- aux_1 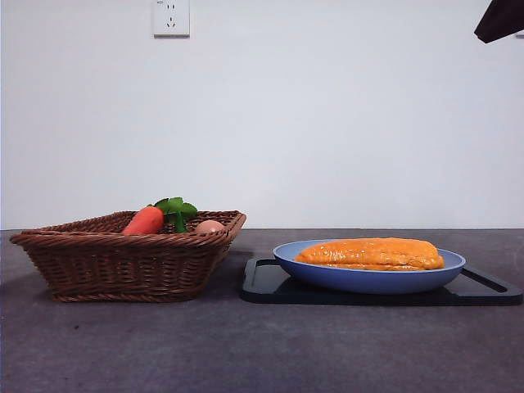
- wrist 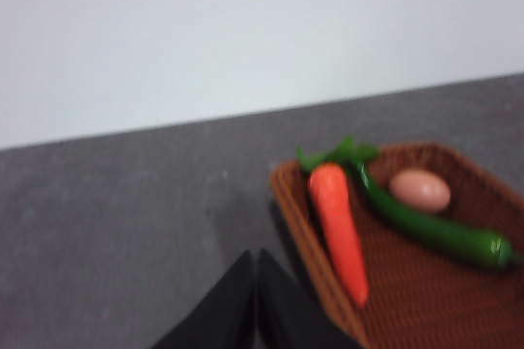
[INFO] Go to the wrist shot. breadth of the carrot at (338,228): 28 mm
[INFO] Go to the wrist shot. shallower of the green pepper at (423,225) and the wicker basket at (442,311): the wicker basket
